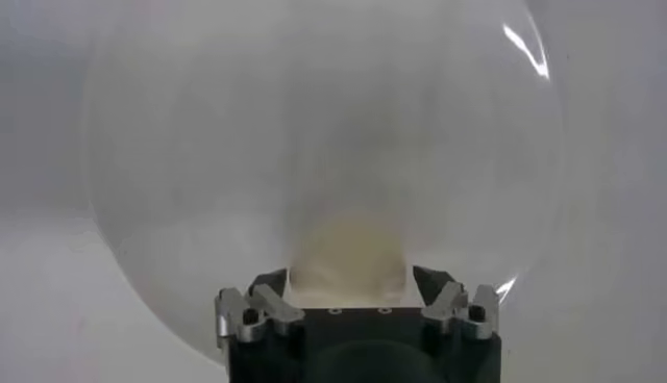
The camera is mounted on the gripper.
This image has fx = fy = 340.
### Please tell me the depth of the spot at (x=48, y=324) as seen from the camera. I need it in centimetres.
21.2 centimetres.

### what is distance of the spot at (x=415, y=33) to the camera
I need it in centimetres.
24.1 centimetres.

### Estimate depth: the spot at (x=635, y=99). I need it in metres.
0.291 metres.

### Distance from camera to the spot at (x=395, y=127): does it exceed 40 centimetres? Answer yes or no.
No.

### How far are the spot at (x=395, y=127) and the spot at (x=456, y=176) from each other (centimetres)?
6.1 centimetres.

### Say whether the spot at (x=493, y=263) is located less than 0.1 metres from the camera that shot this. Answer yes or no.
No.

